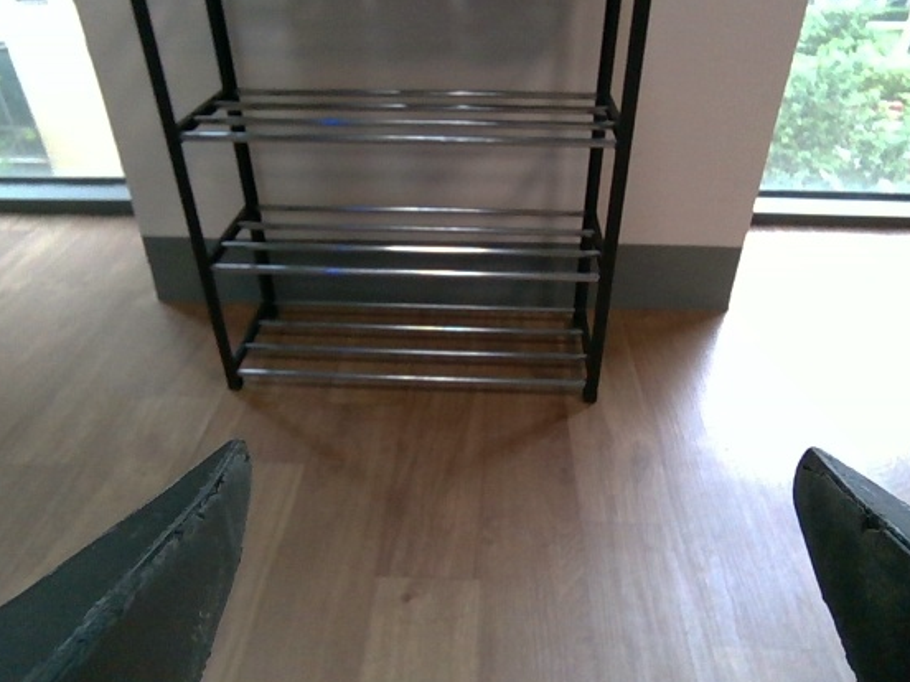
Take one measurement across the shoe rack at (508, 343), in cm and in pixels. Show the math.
True span ≈ 52.1 cm
Edges: (172, 158), (630, 158)
Span in pixels = 630 - 172 = 458 px
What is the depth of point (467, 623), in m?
0.63
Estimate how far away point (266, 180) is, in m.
1.01
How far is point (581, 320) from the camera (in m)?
1.03
